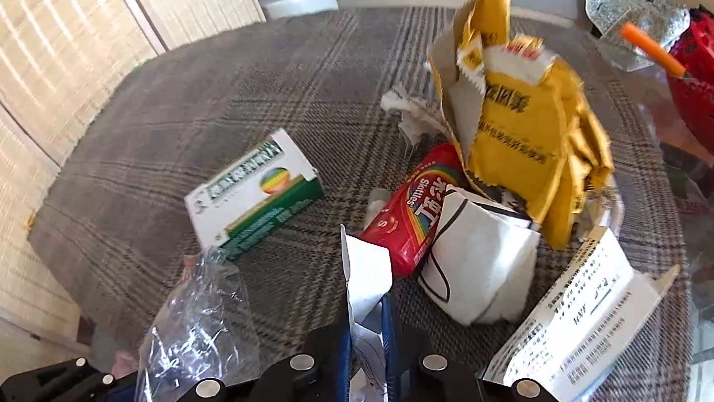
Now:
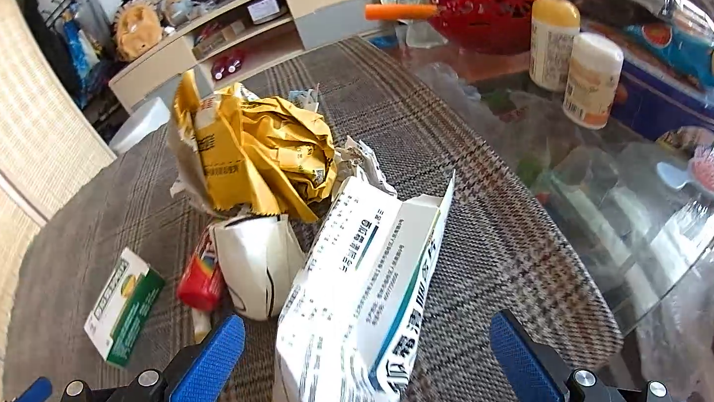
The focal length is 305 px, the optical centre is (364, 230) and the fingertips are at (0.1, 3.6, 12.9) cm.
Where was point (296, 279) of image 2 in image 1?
[539, 315]
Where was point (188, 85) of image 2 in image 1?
[493, 9]
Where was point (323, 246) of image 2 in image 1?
[572, 291]
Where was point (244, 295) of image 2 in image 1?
[458, 289]
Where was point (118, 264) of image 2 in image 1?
[265, 145]
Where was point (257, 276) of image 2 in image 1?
[490, 282]
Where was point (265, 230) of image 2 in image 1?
[523, 237]
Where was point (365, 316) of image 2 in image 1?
[569, 372]
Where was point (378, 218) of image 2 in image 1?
[613, 282]
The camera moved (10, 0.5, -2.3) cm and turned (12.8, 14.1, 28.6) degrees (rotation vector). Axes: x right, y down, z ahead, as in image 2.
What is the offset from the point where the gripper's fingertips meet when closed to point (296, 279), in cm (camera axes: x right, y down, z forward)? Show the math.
Match in image 1: (539, 315)
Lens distortion: too large to triangulate
Estimated depth ~ 14.0 cm
Right of the camera = (x - centre x) * depth / focal length = (296 - 364) * 14.0 / 305 = -3.1 cm
Down from the camera = (y - centre y) * depth / focal length = (279 - 230) * 14.0 / 305 = 2.2 cm
From the fingertips = (right, down, depth) - fingertips = (-3.1, 2.2, 14.0) - (0.1, 3.6, 12.9) = (-3.2, -1.4, 1.1) cm
Between the fingers? maybe
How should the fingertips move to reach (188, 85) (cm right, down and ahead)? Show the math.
Match in image 1: (493, 9)
Lens distortion: too large to triangulate
Estimated depth ~ 16.2 cm
Right of the camera ~ -11.8 cm
Down from the camera ~ -9.7 cm
From the fingertips = (right, down, depth) - fingertips = (-11.8, -9.7, 16.2) - (0.1, 3.6, 12.9) = (-11.9, -13.3, 3.3) cm
Between the fingers? no
